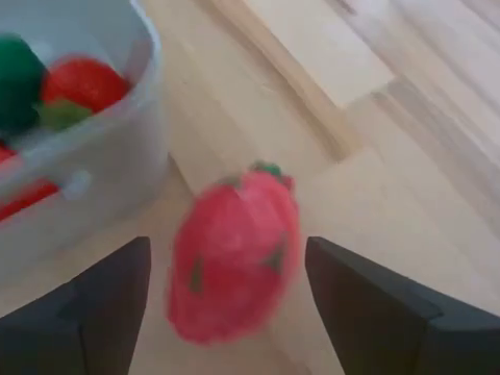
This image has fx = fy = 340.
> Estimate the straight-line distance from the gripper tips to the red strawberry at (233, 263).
0.5cm
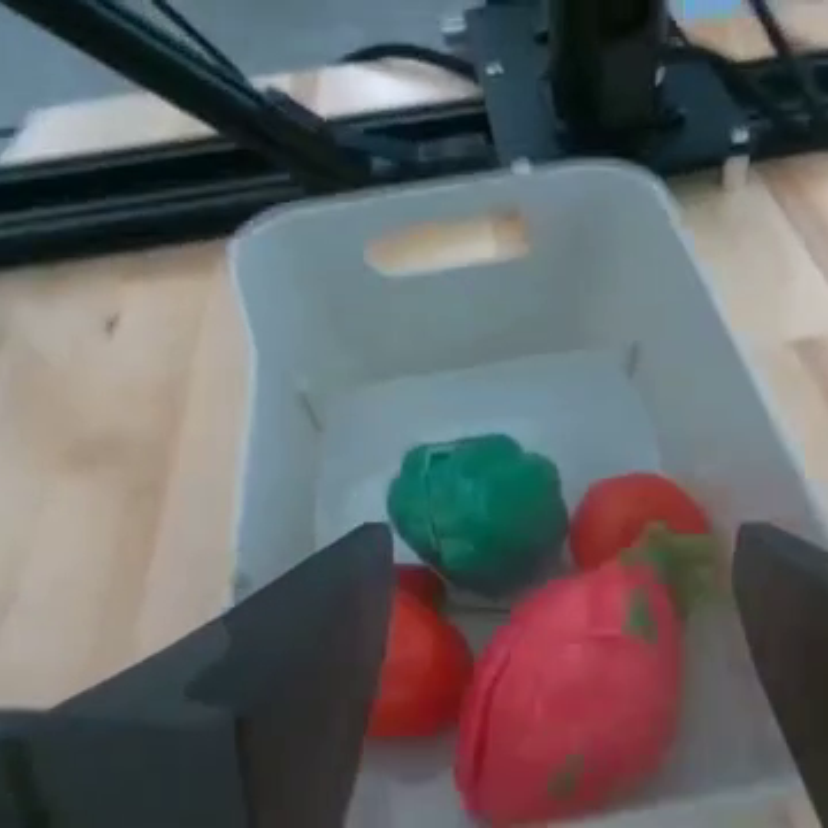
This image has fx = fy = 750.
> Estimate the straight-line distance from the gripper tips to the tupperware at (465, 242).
27.7cm
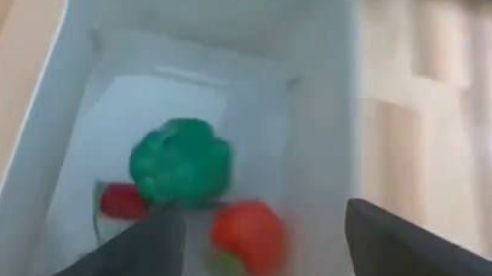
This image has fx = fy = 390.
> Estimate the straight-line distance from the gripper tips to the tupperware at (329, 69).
11.8cm
